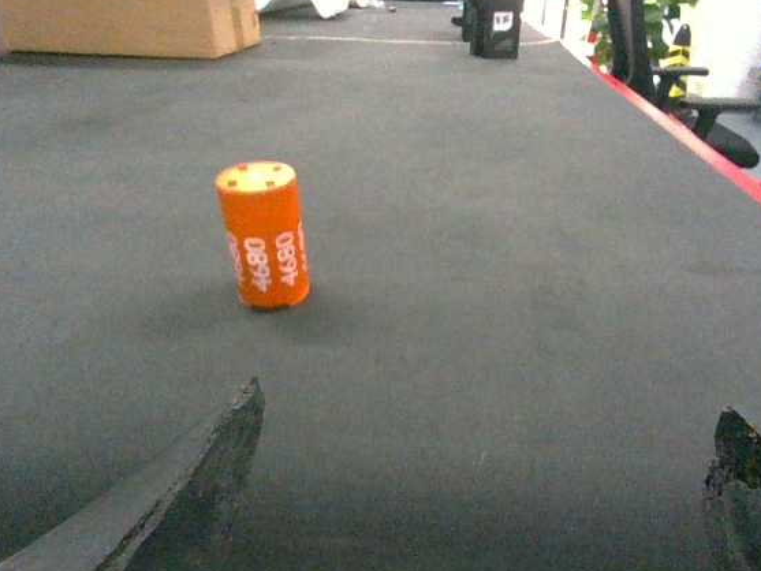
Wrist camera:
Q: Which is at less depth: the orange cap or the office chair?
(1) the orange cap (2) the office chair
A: 1
